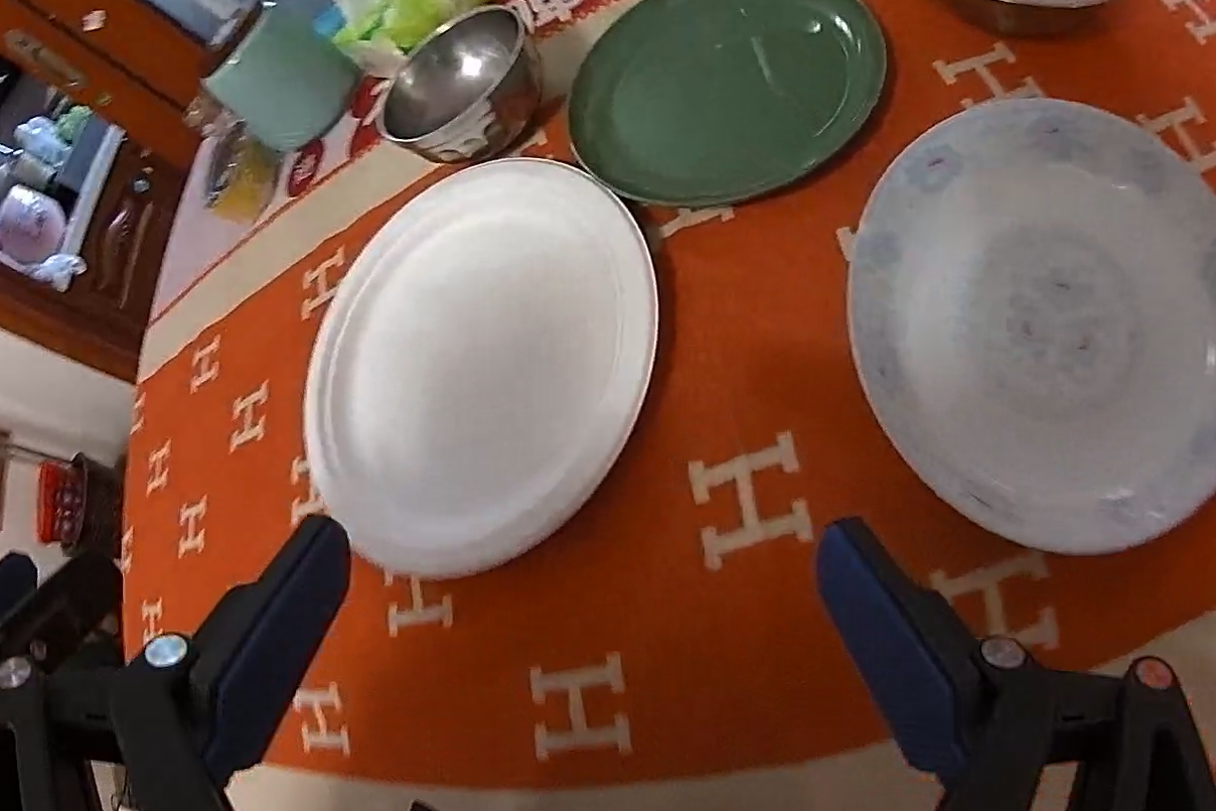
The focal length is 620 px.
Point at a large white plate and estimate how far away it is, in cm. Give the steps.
Position in the image: (482, 357)
Edges: (381, 565), (579, 170)
Size in the image = sqrt((579 - 381)^2 + (565 - 170)^2) = 442 px
Physical size ≈ 22.5 cm
Distance from the camera = focal length * physical size / size in the image = 620 * 22.5 / 442 = 31.6 cm
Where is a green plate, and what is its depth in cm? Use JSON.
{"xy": [745, 75], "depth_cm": 29.7}
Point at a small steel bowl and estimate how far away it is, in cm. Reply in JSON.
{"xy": [466, 84], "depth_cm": 36.8}
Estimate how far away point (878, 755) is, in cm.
16.8
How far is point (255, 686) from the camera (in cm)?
7.4
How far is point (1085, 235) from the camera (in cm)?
18.4
